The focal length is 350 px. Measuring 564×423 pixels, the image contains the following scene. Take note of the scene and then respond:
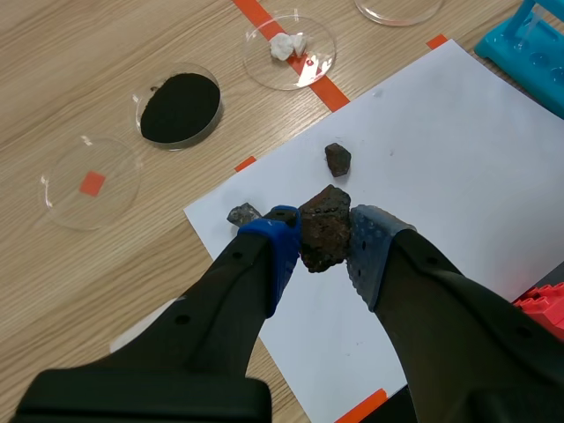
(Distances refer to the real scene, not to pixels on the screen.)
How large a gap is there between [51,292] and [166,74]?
22.6 centimetres

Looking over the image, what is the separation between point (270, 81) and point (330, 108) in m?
0.07

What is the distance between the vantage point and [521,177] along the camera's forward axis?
0.903 feet

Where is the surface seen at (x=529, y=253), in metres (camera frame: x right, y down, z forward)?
(0.184, 0.027, 0.259)

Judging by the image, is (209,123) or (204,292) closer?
(204,292)

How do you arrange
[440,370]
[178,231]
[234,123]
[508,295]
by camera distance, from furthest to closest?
[234,123], [178,231], [508,295], [440,370]

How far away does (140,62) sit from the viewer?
35.0 cm

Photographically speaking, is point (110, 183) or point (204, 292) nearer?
point (204, 292)

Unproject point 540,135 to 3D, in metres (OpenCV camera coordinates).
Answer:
(0.211, -0.068, 0.283)

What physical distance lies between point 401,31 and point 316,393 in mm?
331

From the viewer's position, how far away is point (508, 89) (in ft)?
0.98

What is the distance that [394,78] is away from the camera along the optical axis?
31.7 cm

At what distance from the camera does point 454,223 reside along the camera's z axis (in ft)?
0.89

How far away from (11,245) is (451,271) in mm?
353

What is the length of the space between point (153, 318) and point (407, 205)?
21.8 centimetres

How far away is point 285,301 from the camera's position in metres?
0.27

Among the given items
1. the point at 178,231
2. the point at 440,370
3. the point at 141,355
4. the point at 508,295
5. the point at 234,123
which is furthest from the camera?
the point at 234,123

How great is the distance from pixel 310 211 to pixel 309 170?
0.15 meters

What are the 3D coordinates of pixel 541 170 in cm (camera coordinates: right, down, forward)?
(20.5, -3.8, 27.5)

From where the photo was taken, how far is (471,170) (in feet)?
0.93

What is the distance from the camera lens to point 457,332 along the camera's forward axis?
0.273 ft

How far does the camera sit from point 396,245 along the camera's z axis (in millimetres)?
113

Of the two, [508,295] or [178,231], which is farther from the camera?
[178,231]
